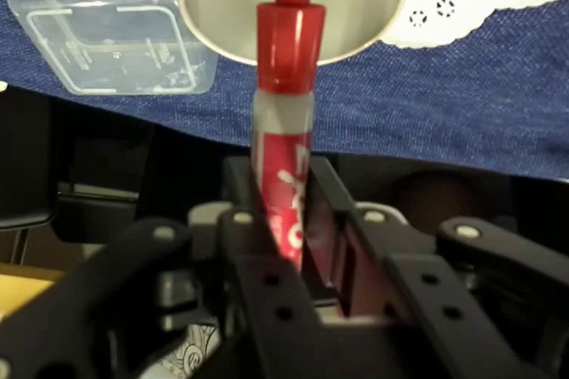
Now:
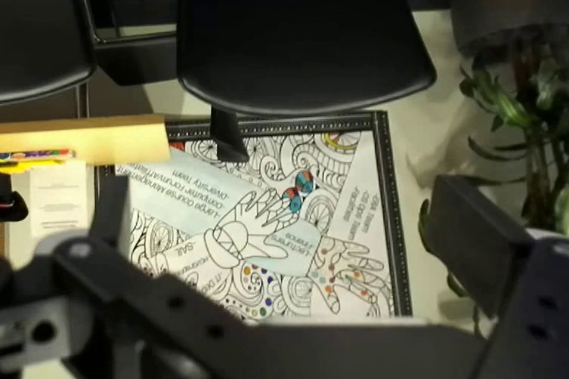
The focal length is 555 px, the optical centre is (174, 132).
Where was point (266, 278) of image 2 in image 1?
out of view
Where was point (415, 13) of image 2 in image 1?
hidden
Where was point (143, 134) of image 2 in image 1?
hidden
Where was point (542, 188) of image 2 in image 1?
out of view
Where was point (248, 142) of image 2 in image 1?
hidden
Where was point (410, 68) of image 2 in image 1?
hidden
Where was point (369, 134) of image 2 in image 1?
hidden
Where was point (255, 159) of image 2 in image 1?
hidden
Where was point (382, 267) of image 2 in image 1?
out of view
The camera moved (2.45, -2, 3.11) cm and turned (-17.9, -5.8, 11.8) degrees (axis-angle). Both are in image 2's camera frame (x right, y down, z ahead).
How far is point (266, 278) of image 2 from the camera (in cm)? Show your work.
Same point in image 1: out of view, so can't triangulate
Depth by eye ≈ 251.8 cm
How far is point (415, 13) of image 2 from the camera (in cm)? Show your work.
Same point in image 1: hidden, so can't triangulate
Depth by eye ≈ 270.0 cm
